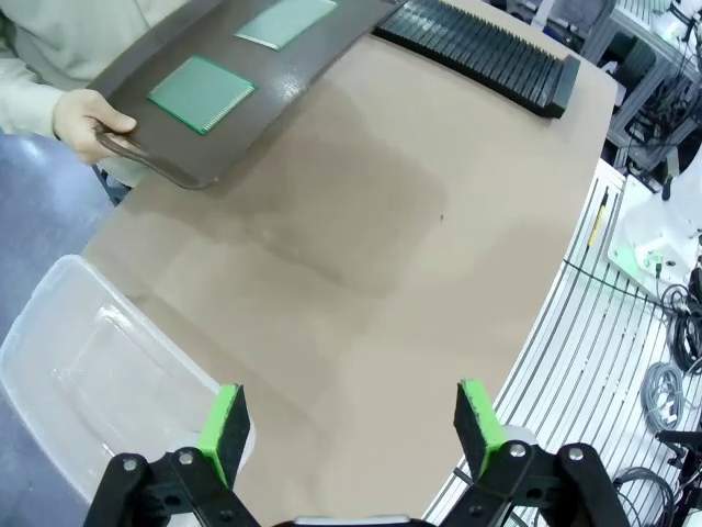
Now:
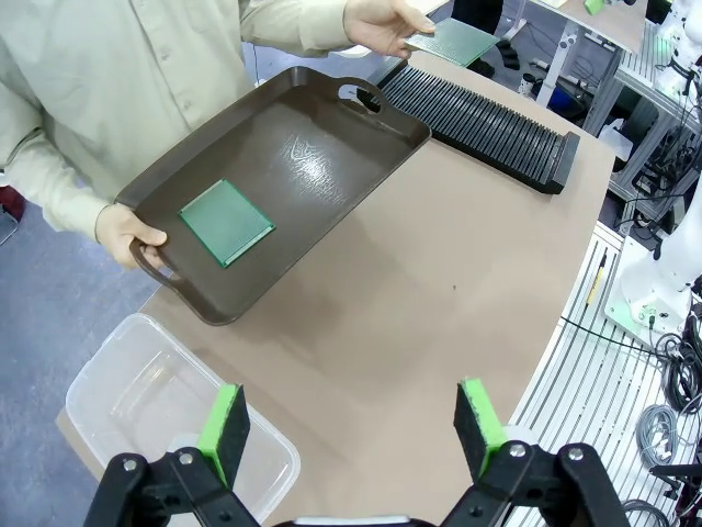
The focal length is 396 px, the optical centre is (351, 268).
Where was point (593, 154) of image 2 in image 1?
[595, 81]
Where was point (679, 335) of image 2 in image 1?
[686, 287]
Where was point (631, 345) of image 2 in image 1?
[635, 294]
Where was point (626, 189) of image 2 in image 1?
[619, 134]
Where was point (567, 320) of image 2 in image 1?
[568, 262]
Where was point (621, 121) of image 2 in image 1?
[615, 64]
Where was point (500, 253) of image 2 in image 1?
[495, 180]
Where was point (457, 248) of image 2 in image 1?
[445, 173]
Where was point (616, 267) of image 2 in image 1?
[619, 208]
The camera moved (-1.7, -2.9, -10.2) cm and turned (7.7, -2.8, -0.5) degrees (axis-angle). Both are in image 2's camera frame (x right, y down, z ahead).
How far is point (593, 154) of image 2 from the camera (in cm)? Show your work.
Match in image 1: (595, 81)
Lens distortion: too large to triangulate
Depth by eye ≈ 77.9 cm
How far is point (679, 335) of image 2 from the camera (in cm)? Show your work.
Match in image 1: (686, 287)
Lens distortion: too large to triangulate
Depth by eye ≈ 69.7 cm
